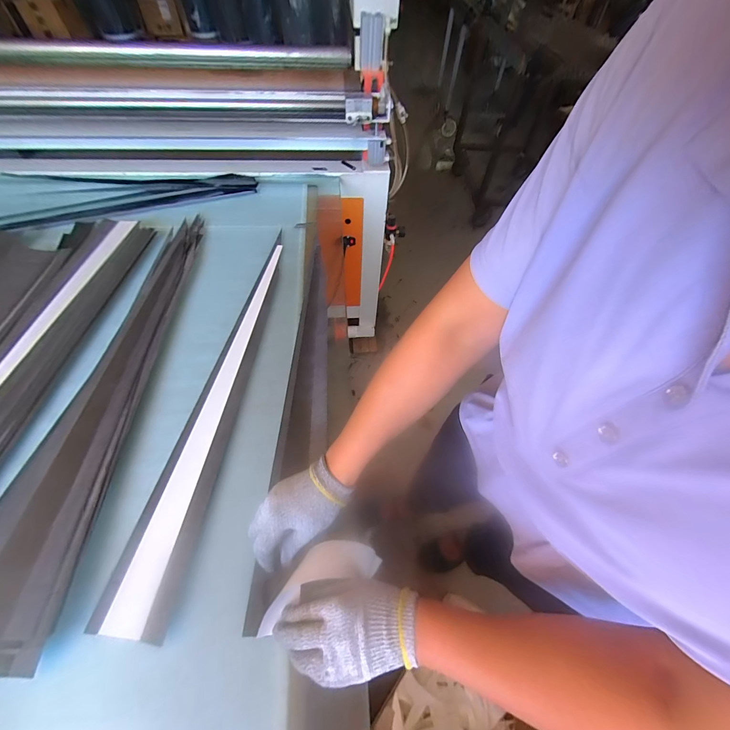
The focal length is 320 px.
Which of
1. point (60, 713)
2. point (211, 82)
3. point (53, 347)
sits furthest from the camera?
point (211, 82)

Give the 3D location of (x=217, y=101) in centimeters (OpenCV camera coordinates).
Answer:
(-39.5, -70.8, 86.8)

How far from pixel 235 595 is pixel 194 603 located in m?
0.047

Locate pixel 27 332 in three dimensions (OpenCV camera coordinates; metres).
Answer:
(-0.630, -0.061, 0.604)

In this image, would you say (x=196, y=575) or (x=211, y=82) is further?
(x=211, y=82)

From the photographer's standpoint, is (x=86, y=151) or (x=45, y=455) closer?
(x=45, y=455)

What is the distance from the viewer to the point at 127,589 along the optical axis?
1.309 feet

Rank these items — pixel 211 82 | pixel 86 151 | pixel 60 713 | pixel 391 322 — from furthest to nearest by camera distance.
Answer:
1. pixel 391 322
2. pixel 86 151
3. pixel 211 82
4. pixel 60 713

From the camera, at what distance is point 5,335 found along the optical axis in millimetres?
608

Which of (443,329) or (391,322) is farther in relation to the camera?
(391,322)

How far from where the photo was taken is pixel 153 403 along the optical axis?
545mm

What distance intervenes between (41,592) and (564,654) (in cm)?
56.7

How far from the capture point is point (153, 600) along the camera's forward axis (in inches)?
15.44

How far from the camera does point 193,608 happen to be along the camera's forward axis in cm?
39.8

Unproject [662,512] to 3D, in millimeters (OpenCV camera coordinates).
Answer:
(160, 79, 175)

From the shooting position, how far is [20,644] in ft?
1.185

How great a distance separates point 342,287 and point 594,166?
4.021 feet

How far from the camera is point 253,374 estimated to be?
589mm

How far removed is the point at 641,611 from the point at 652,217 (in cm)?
25.5

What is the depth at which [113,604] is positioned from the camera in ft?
1.278

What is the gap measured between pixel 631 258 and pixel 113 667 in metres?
0.614

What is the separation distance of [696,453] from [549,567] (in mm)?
259

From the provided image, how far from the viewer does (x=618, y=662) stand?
9.36 inches
